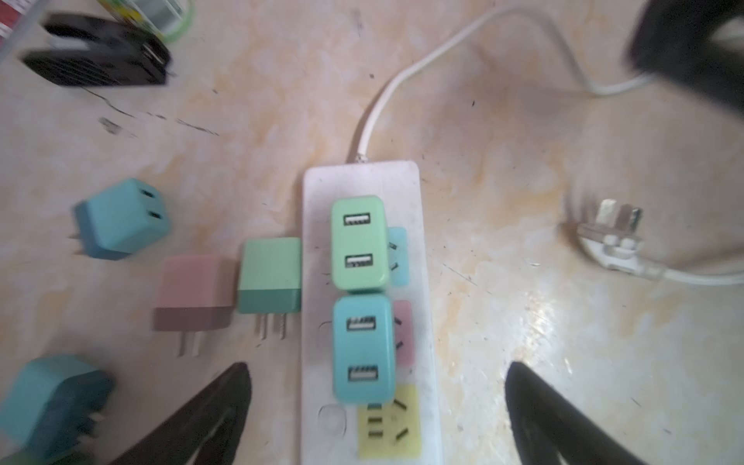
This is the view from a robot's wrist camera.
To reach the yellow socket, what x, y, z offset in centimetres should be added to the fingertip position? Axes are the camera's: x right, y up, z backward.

(0.8, -4.8, -4.9)

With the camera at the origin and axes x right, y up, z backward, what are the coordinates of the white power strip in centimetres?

(-1.0, 3.0, -17.1)

